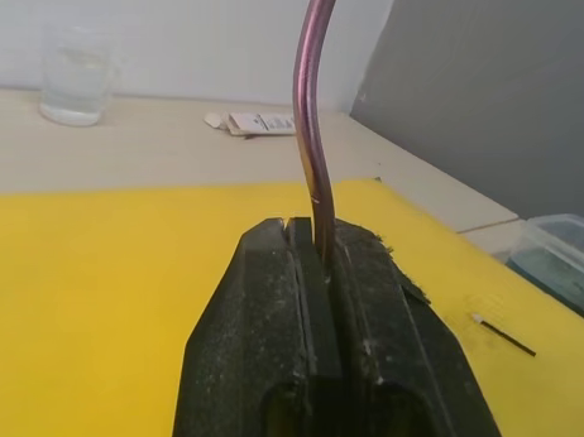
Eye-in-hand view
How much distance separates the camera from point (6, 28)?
52.8 cm

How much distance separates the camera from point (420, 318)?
6.8 cm

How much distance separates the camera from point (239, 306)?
6.4 cm

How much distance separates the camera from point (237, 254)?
7.7 cm

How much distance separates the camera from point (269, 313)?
6.3 cm

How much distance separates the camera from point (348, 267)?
7.3 cm

